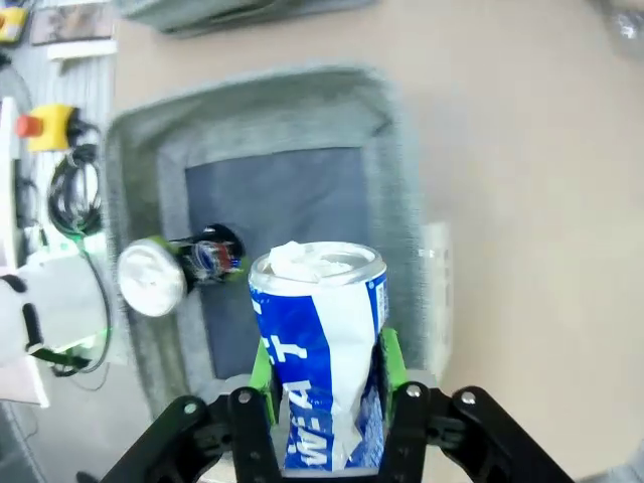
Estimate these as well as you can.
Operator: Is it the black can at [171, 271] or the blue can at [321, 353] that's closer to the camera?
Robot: The blue can
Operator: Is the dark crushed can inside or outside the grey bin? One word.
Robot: Inside
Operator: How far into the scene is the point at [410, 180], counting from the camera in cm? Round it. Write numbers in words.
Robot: Twenty centimetres
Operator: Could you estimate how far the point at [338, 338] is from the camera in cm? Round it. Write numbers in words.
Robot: Twelve centimetres
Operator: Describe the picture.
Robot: A gripper with green fingers holds a dented blue and white can above a grey fabric bin with a crushed dark can in it, with cables and a yellow and red button off to the left.
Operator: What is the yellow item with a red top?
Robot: An emergency stop button
